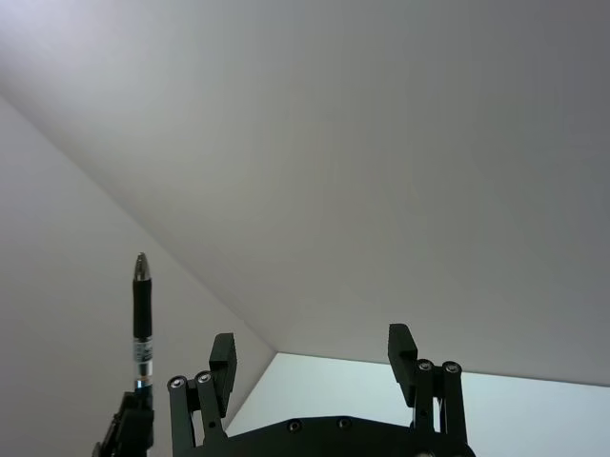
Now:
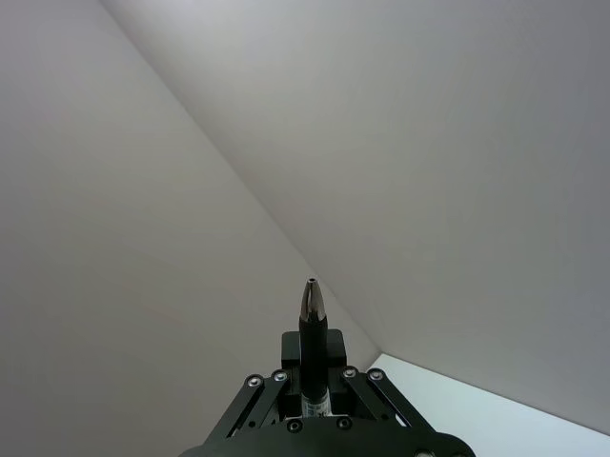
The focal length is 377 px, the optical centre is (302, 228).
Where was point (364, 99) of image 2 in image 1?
[210, 132]
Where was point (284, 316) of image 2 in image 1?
[179, 335]
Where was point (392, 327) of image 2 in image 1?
[279, 326]
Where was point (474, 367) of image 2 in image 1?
[344, 344]
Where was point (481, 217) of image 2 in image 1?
[311, 217]
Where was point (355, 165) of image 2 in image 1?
[216, 186]
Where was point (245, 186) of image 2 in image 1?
[126, 215]
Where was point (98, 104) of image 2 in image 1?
out of view
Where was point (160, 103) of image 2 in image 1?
[24, 141]
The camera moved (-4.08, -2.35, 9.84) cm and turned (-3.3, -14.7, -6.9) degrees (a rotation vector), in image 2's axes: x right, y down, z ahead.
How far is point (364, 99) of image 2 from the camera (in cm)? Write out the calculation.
Same point in image 1: (210, 132)
Lens distortion: small
With the camera's turn undone = (210, 132) rotated by (3.3, 14.7, 6.9) degrees = (321, 107)
Shift in x = 321 - 364 = -43 px
Pixels from centre = 321 - 302 = 19 px
Depth = (focal length * move right - pixels from centre * move ahead) / shift = (377 * (-4.08) - 19 * 9.84) / (-43) = (-1538.16 - 186.96) / (-43) = -1725.12 / (-43) = 40.1 cm
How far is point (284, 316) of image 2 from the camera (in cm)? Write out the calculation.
Same point in image 1: (179, 335)
Lens distortion: small
With the camera's turn undone = (179, 335) rotated by (3.3, 14.7, 6.9) degrees = (271, 298)
Shift in y = 298 - 316 = -18 px
Pixels from centre = 298 - 228 = 70 px
Depth = (focal length * move down - pixels from centre * move ahead) / shift = (377 * (-2.35) - 70 * 9.84) / (-18) = (-885.95 - 688.8) / (-18) = -1574.75 / (-18) = 87.5 cm
